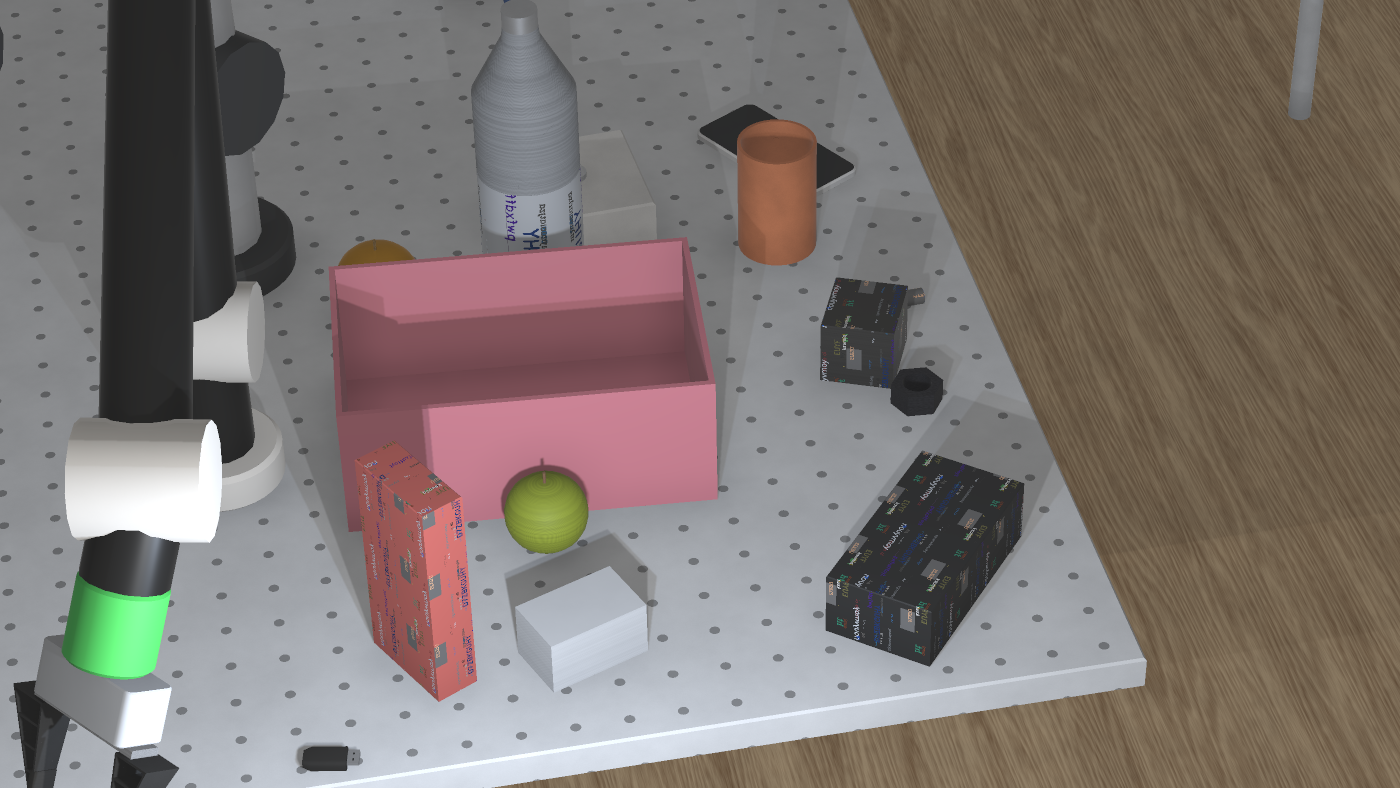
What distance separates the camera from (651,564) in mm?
2650

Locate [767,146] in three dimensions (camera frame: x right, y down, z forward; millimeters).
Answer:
(60, -220, 2960)

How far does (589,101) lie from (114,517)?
1.117 metres

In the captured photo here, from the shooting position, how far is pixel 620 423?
8.695 feet

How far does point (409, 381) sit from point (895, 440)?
41.8 centimetres

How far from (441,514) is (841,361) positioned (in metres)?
0.507

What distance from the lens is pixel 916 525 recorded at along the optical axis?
2.595 m

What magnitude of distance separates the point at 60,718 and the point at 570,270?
70.5cm

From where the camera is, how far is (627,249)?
9.143 feet

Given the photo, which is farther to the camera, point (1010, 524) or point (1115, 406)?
point (1115, 406)

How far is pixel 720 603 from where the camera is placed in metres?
2.613

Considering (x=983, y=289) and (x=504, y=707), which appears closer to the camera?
(x=504, y=707)

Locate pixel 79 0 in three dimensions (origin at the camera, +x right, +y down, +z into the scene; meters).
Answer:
(-0.621, -0.394, 3.330)

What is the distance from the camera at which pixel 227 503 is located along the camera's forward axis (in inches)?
106.31

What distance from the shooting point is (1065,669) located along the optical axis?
8.357 ft

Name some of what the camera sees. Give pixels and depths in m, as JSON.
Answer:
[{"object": "plug", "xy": [330, 758], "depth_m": 2.471}, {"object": "block", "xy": [581, 629], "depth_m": 2.522}]

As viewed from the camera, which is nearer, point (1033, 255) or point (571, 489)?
point (571, 489)

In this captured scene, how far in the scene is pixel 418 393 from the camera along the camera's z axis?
282.2 cm
